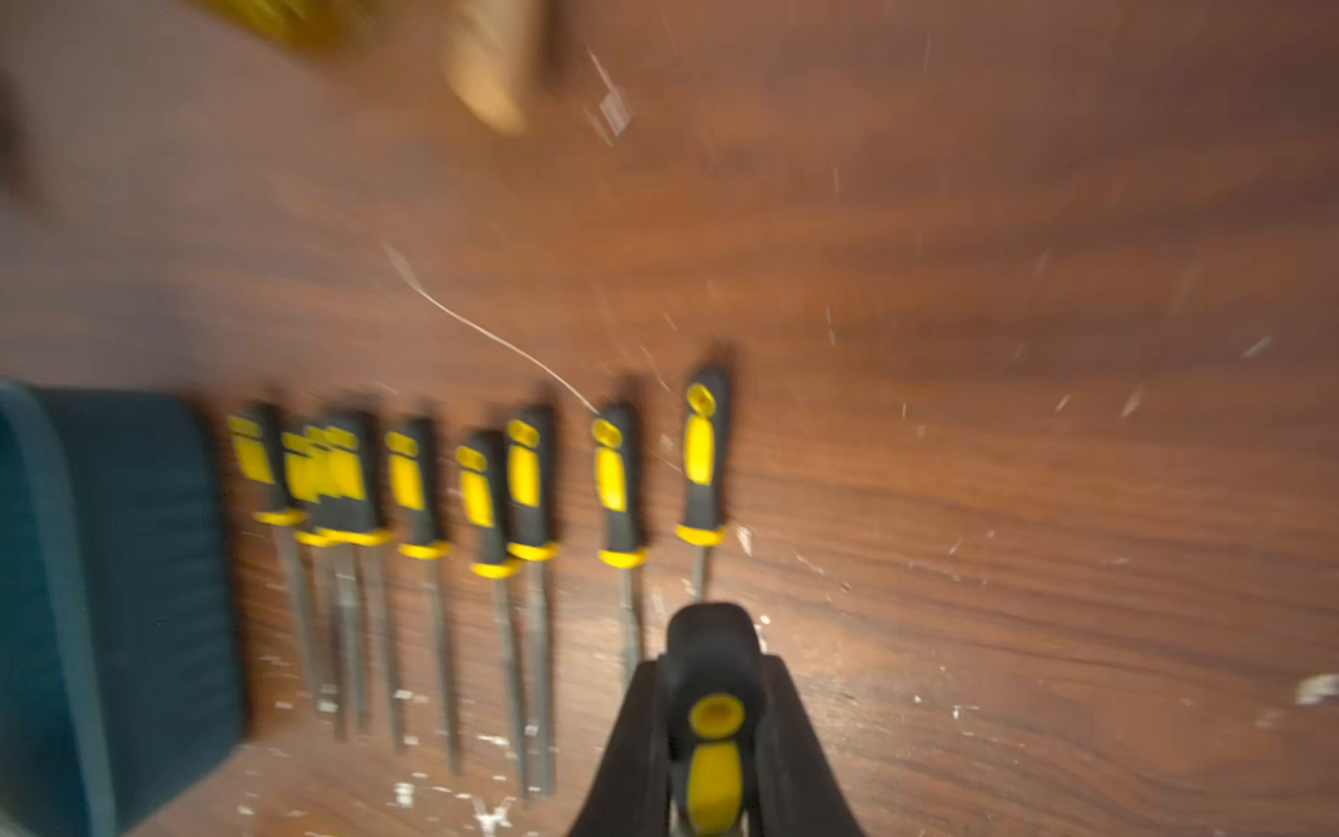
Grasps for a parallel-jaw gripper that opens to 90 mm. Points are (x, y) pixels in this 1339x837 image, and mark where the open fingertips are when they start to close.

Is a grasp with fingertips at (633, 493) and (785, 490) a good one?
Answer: No

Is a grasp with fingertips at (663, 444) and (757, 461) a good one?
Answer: Yes

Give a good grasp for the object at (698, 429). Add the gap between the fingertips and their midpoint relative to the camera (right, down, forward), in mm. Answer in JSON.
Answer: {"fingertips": [[666, 450], [755, 458]], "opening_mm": 35, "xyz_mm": [9, 12, 180]}

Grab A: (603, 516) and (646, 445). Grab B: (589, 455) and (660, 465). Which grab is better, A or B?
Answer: B

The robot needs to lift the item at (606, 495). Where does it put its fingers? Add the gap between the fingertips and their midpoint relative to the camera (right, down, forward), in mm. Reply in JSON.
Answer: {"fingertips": [[587, 478], [665, 484]], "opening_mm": 35, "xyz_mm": [-25, 23, 192]}

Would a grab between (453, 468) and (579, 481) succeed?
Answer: Yes

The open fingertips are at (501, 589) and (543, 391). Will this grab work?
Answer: Yes

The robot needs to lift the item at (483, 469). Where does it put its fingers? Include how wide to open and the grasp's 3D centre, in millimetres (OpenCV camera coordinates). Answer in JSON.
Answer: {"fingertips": [[458, 485], [573, 498]], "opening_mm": 61, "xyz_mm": [-77, 29, 210]}

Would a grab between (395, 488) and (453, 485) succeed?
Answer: Yes

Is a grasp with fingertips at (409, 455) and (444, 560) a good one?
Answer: No

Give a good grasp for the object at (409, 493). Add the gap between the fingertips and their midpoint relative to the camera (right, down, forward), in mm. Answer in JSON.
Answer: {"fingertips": [[389, 504], [462, 451]], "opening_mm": 54, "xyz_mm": [-126, 25, 226]}

